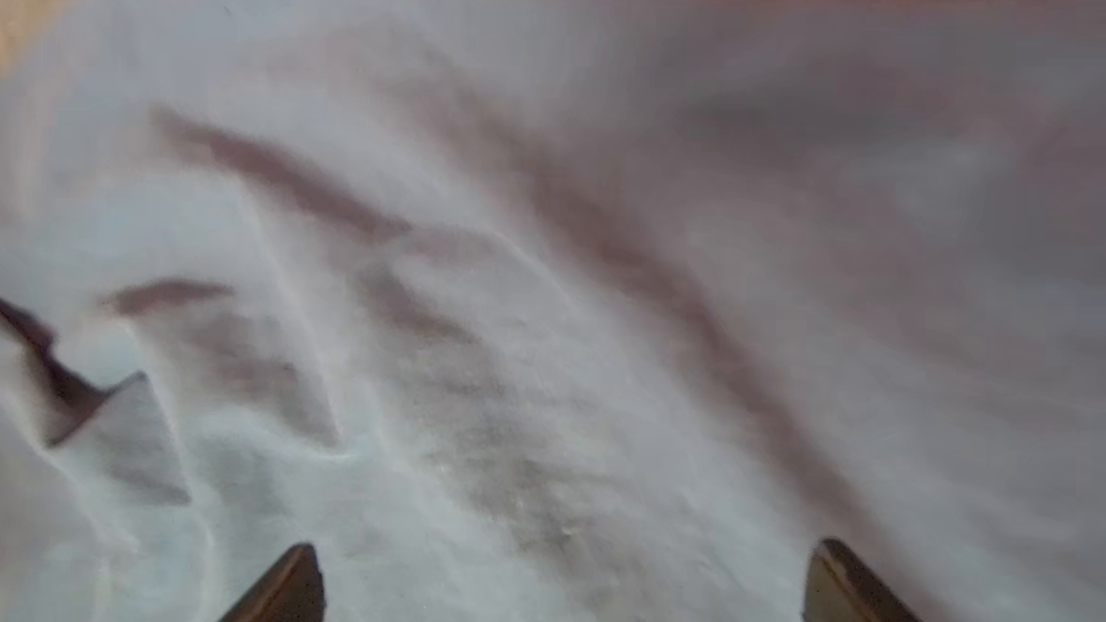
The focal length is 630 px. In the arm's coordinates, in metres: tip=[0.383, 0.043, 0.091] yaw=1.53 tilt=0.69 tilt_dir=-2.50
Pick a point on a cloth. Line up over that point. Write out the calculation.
Cloth: at (881, 185)
Spot straight below the gripper: (685, 451)
Error right in the picture ≈ 0.047 m
Error up in the picture ≈ 0.061 m
Picture right, in the arm's axes = (cos(yaw), sin(yaw)) = (cos(1.53), sin(1.53)) = (0.041, 0.999)
Picture up, in the arm's axes = (-sin(yaw), cos(yaw)) = (-0.999, 0.041)
Move = error right × picture right + error up × picture up = 0.047 × (0.041, 0.999) + 0.061 × (-0.999, 0.041) = (-0.059, 0.049) m
Target = tip + move = (0.383, 0.043) + (-0.059, 0.049) = (0.324, 0.092) m
Length of the move = √((-0.059)² + 0.049²) = 0.077 m
Lined up already (within 0.02 m)? 0.077 ≥ 0.02, so no
